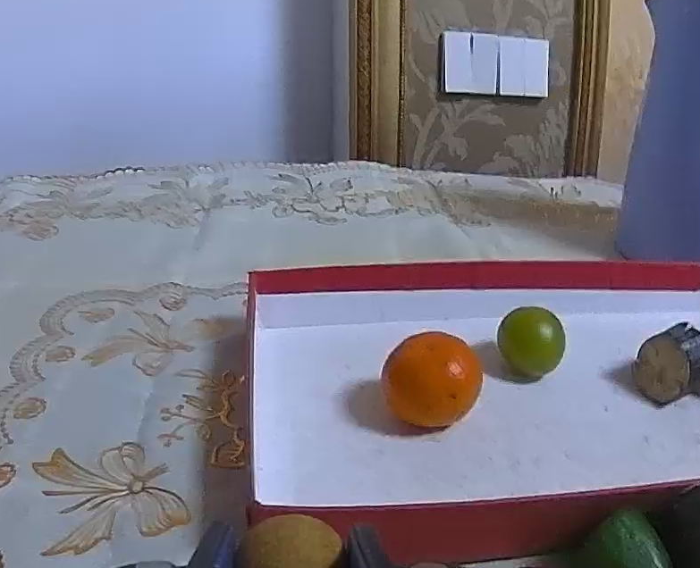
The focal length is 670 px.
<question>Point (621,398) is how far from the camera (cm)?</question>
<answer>Roughly 31.6 centimeters from the viewpoint.</answer>
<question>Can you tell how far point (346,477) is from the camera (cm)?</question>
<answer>It's 26.0 centimeters away.</answer>
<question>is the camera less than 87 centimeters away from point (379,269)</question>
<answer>yes</answer>
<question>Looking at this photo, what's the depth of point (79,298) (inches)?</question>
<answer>Estimated at 16.0 inches.</answer>
